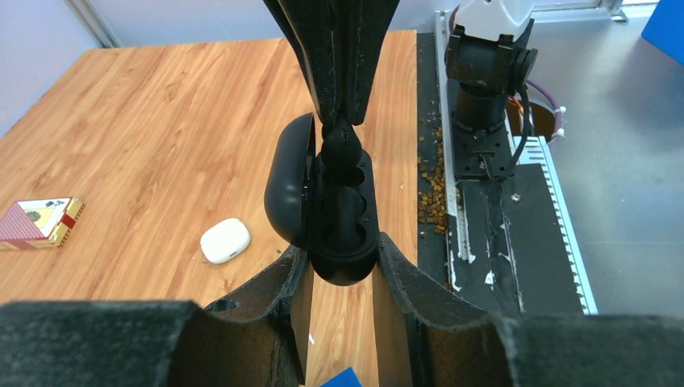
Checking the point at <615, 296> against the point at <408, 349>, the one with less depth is the point at <408, 349>.
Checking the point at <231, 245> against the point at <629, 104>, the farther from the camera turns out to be the point at <629, 104>.
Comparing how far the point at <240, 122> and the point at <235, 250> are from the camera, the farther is the point at <240, 122>.
